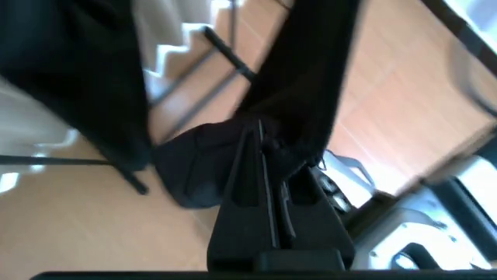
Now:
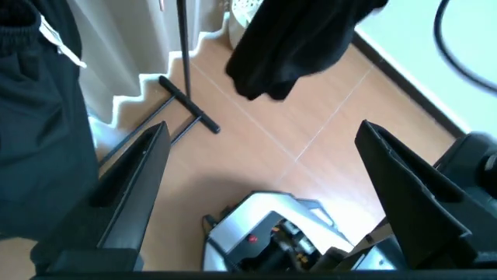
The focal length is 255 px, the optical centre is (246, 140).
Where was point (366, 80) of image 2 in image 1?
[426, 38]
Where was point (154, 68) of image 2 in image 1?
[197, 17]
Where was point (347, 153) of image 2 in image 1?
[394, 117]
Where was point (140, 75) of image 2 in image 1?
[184, 24]
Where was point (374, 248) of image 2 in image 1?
[427, 190]
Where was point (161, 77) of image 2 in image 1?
[206, 28]
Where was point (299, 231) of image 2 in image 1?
[336, 188]
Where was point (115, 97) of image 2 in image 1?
[160, 46]
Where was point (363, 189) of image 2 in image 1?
[407, 155]
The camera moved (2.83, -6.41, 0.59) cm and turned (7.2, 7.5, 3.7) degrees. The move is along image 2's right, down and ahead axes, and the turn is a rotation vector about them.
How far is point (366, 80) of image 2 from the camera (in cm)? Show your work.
In image 1: (426, 38)
Lens distortion: small
Without the rotation = (426, 38) rotated by (-7.2, -7.5, -3.7) degrees = (369, 71)
Shift in y = 71 - 80 = -9 px, too small to triangulate
Depth ≈ 152.0 cm
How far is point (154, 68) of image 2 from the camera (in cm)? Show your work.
In image 1: (197, 17)
Lens distortion: small
Without the rotation = (197, 17) rotated by (-7.2, -7.5, -3.7) degrees = (158, 55)
Shift in y = 55 - 68 = -13 px
Pixels from centre = 55 - 140 = -85 px
Depth = (focal length × move down - pixels from centre × move ahead) / shift = (255 × (-6.41) - (-85) × 0.59) / (-13) = (-1634.55 - (-50.15)) / (-13) = -1584.4 / (-13) = 121.9 cm
